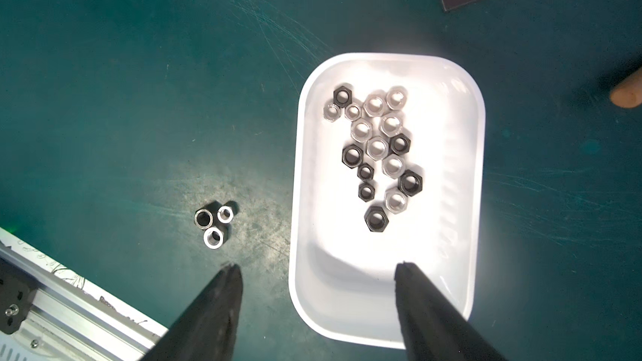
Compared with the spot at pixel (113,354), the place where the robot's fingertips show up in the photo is higher.
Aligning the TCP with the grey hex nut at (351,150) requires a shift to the right.
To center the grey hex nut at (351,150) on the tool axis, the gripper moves 4.4 cm to the right and 4.6 cm down.
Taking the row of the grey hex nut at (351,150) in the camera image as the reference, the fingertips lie below it.
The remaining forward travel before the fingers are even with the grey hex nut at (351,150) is 19.5 cm.
